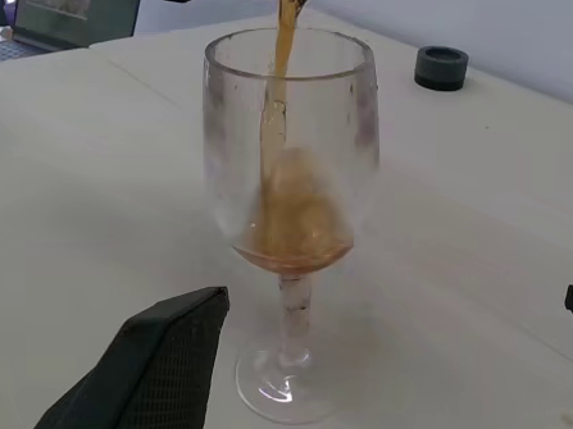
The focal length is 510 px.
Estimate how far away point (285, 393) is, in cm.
27.3
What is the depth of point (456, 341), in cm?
31.3
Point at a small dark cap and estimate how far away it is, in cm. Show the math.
Location: (442, 65)
Endpoints: (416, 64), (465, 72)
Apparent size = √((465 - 416)² + (72 - 64)²) = 50 px
True size ≈ 6.3 cm
Distance = focal length × true size / apparent size = 510 × 6.3 / 50 = 64.3 cm
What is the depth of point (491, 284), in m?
0.357
